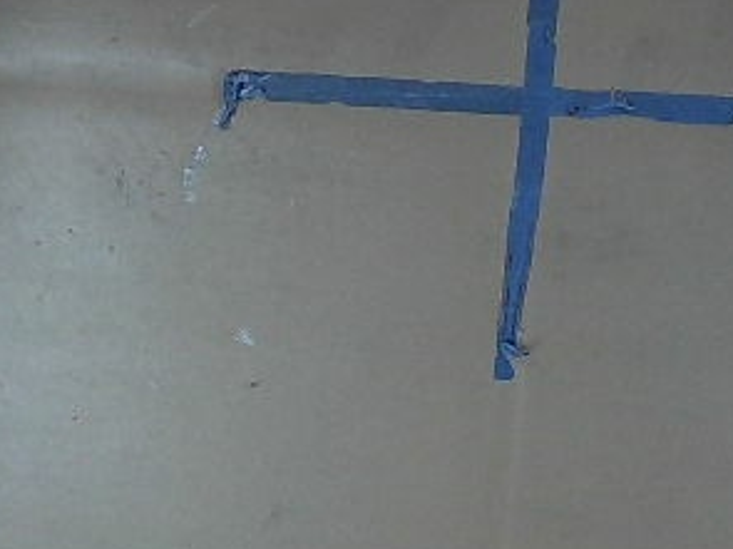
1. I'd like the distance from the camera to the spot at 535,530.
about 44.1cm
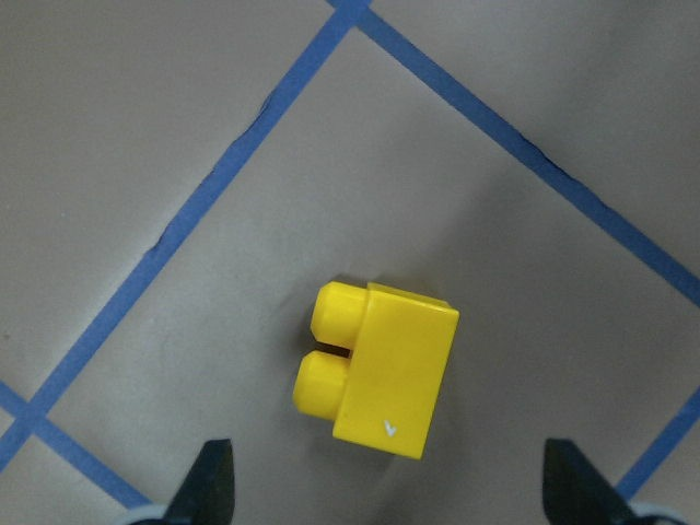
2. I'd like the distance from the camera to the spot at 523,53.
about 22.5cm
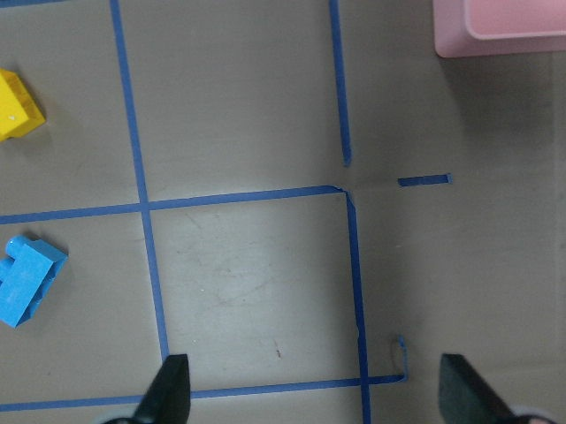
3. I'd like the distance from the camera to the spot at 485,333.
about 49.3cm
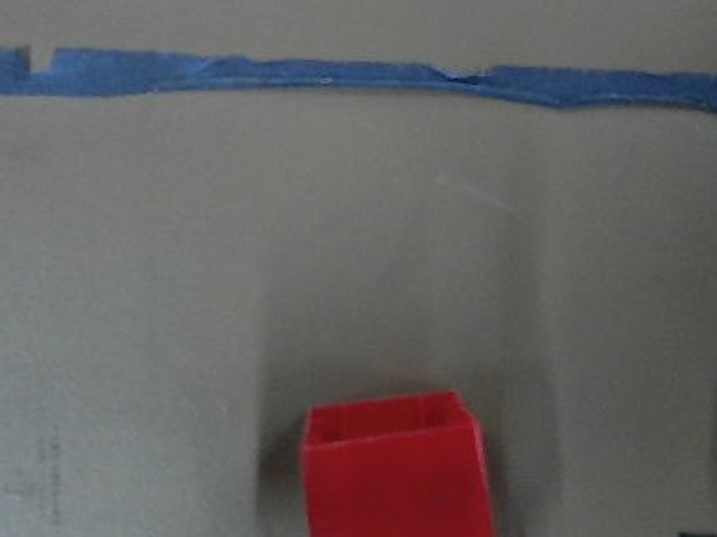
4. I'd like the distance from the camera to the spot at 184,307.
about 17.3cm
